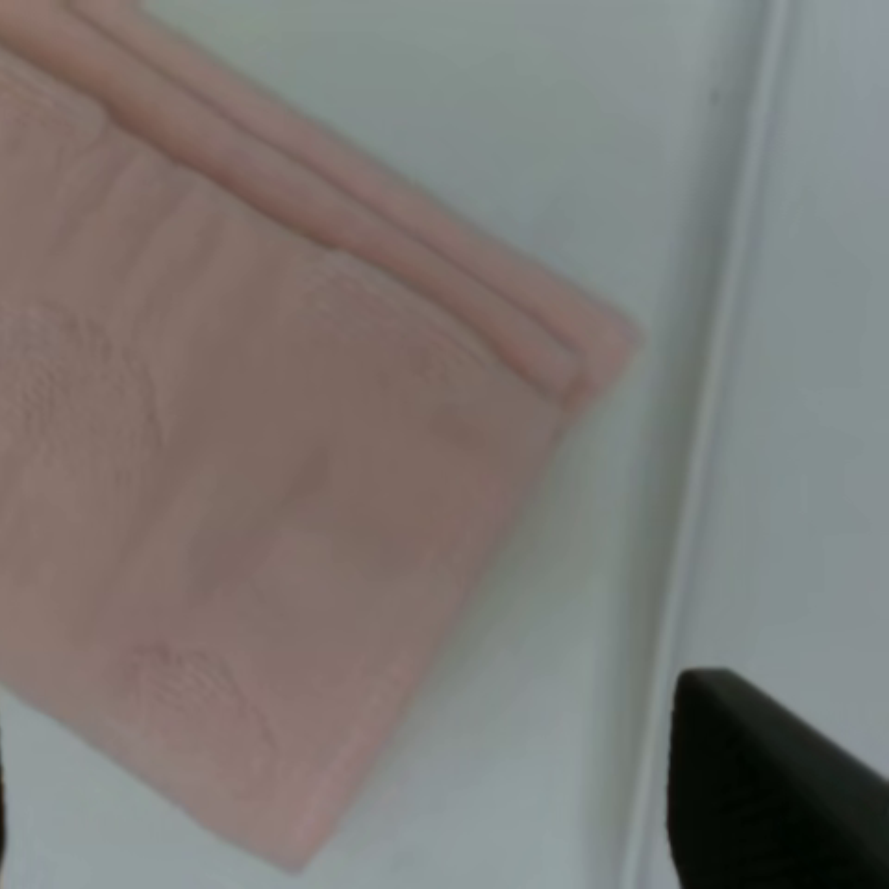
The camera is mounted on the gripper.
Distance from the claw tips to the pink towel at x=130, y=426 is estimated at 11.0 cm.
